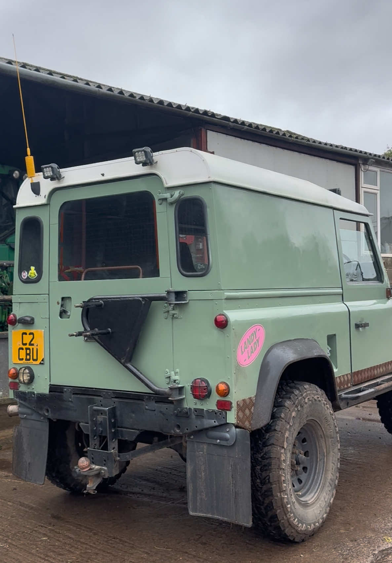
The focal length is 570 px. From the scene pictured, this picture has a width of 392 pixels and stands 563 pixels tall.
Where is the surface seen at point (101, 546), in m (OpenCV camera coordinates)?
(-0.61, 1.69, 3.65)

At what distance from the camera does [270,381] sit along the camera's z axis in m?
3.43

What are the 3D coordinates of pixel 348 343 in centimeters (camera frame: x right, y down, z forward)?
(119, 48, 444)

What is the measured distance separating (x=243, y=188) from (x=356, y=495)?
259 centimetres

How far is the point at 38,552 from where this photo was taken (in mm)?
3574

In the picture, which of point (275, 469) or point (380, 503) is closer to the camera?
point (275, 469)

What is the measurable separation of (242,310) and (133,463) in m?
2.70

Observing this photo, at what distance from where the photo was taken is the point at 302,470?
3.83m

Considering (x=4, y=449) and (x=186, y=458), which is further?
(x=4, y=449)

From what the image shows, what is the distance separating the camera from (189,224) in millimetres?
3424

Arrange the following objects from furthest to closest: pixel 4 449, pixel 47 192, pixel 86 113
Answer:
pixel 86 113, pixel 4 449, pixel 47 192

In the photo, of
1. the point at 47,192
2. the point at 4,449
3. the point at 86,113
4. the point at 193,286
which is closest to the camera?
the point at 193,286

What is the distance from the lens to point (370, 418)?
6961 mm

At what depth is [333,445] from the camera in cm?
399

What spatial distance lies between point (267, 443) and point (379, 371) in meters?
1.90

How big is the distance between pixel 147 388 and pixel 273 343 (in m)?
0.84

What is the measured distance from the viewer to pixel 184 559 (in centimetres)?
344

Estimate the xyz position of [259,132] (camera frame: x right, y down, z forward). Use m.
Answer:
(1.05, -2.43, 9.35)

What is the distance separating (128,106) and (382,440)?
596 cm

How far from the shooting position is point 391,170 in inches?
517

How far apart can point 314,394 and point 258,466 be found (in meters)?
0.69

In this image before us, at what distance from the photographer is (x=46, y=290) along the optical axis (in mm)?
3957

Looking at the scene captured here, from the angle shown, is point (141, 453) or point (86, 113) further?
point (86, 113)
